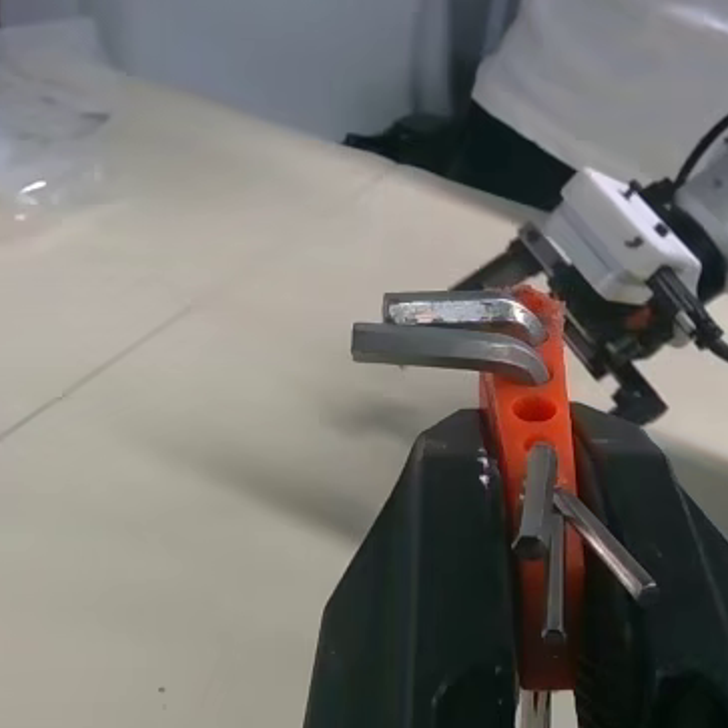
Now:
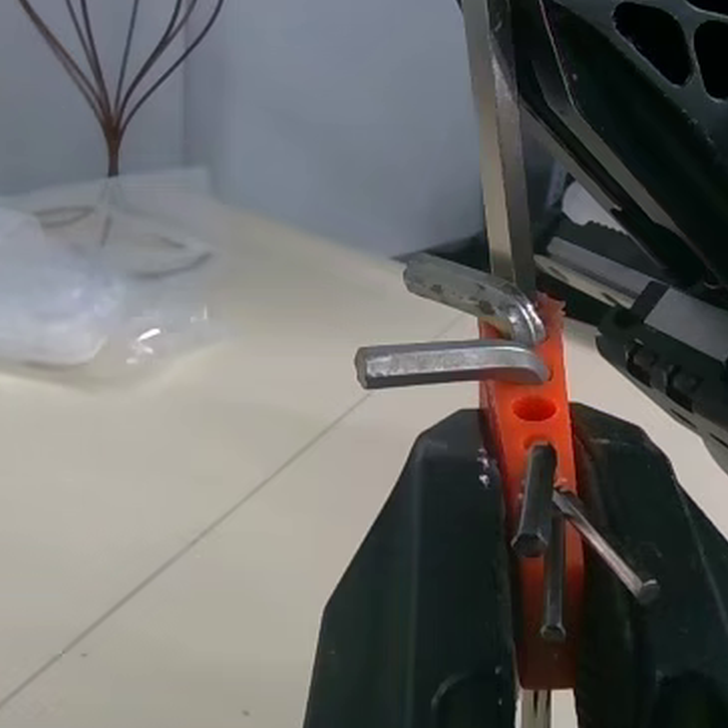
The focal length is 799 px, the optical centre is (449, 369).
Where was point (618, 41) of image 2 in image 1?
moved
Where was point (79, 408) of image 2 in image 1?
out of view
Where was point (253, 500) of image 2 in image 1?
[144, 348]
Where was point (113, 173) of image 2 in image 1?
out of view
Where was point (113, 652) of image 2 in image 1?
out of view
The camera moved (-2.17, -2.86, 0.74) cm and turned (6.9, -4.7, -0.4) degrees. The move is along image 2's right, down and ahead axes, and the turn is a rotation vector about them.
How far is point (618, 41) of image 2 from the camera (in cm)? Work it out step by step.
Same point in image 1: it moved, so can't triangulate
Estimated depth ≈ 7.6 cm
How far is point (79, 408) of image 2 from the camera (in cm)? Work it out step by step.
Same point in image 1: out of view, so can't triangulate
Estimated depth ≈ 44.3 cm
